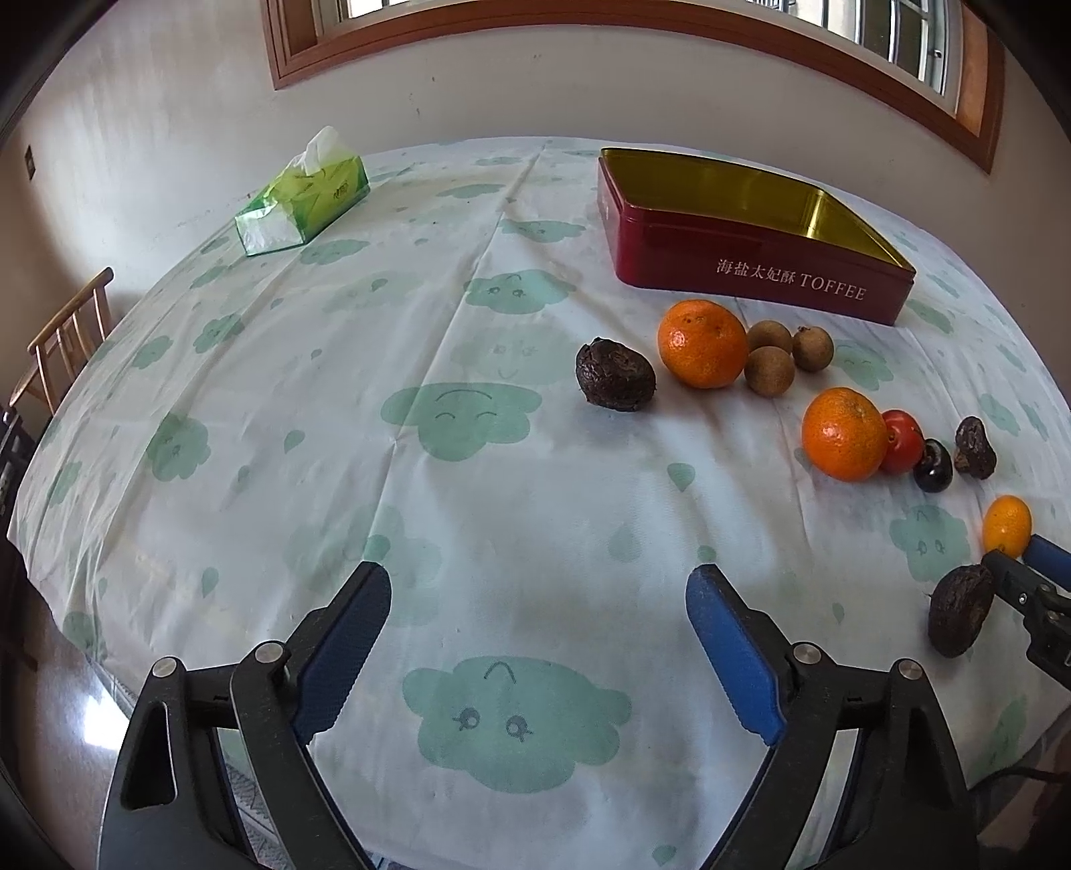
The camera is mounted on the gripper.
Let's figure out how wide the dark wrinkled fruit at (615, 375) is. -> 3.4 cm
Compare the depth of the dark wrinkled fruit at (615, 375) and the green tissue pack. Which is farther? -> the green tissue pack
